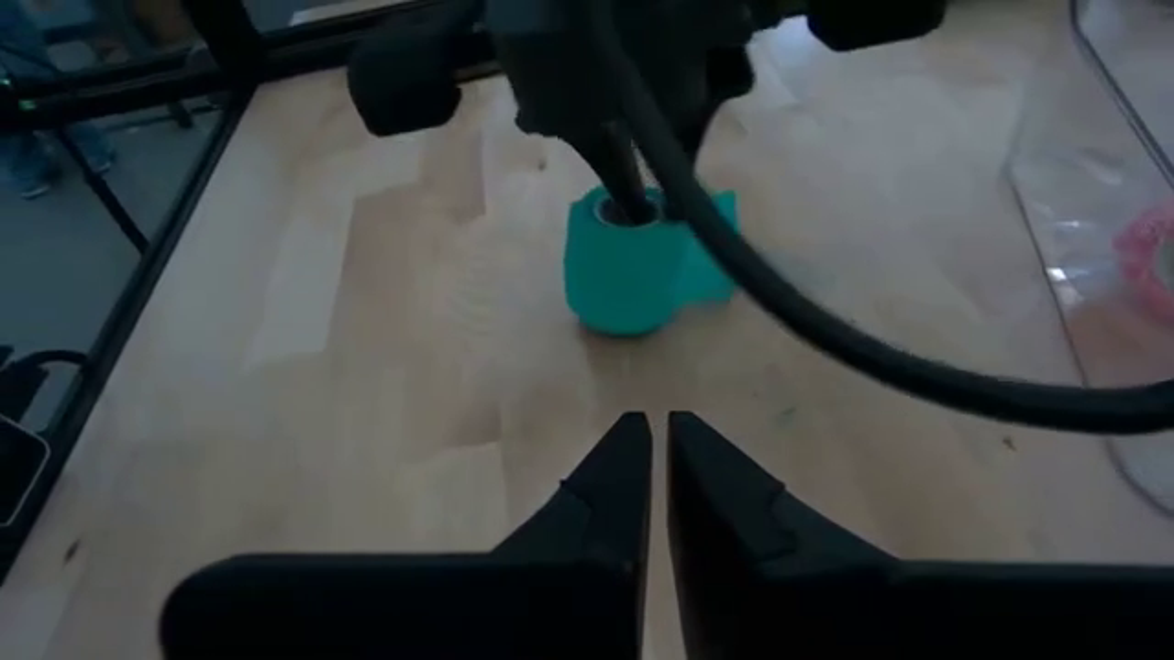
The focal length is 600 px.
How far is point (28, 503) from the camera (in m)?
0.25
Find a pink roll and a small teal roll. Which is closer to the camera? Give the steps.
Pink roll: pixel (1143, 244), depth ≈ 27.5 cm
Small teal roll: pixel (642, 272), depth ≈ 25.0 cm
Depths: 25.0 < 27.5
Answer: small teal roll
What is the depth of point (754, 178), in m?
0.35
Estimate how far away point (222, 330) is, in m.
0.32
